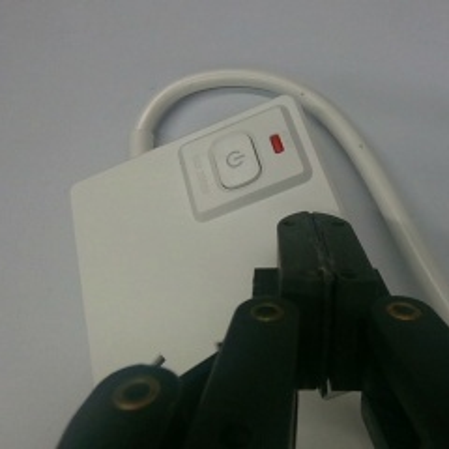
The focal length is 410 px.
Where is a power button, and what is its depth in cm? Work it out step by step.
Position in the image: (229, 163)
Endpoints: (214, 167), (254, 153)
Apparent size = √((254 − 214)² + (167 − 153)²) = 42 px
True size ≈ 1.3 cm
Distance = focal length × true size ÷ apparent size = 410 × 1.3 ÷ 42 = 12.7 cm
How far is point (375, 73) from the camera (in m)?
0.15
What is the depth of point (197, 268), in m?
0.12
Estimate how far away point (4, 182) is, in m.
0.18
